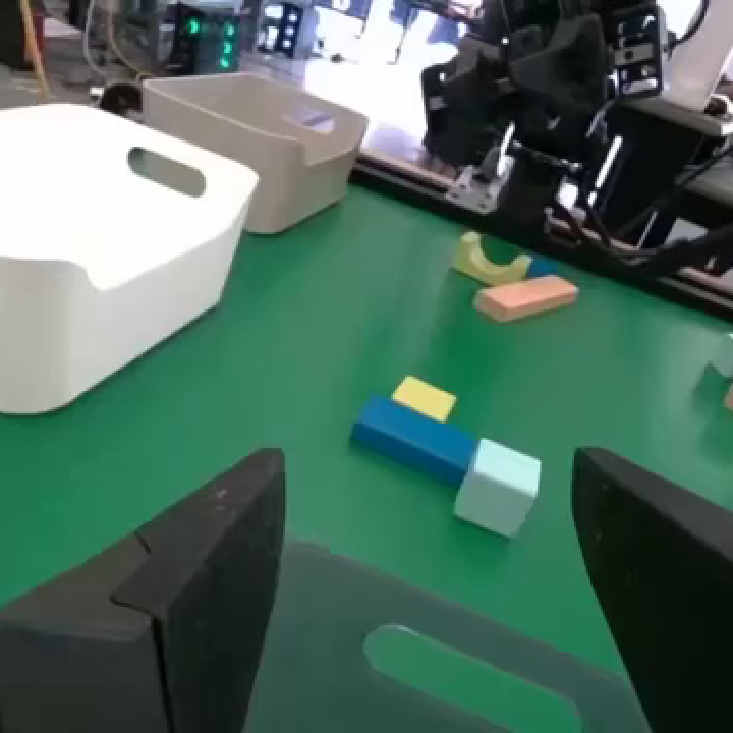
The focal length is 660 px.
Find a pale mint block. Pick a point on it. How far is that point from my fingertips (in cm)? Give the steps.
Where the fingertips would meet: at (429, 488), depth ≈ 11.0 cm
Pale mint block: at (499, 485), depth ≈ 29.7 cm
Ahead = object depth - fingertip depth = 29.7 - 11.0 = 18.7 cm
Right of the fingertips ≈ 4.9 cm
Down from the fingertips ≈ 3.2 cm
Straight-line distance = √(ahead² + right² + down²) = √(18.7² + 4.9² + 3.2²) = 19.6 cm
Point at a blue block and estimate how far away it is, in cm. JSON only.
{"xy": [396, 430], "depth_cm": 33.1}
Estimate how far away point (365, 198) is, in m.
0.679
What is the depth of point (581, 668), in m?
0.254
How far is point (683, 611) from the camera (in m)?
0.075
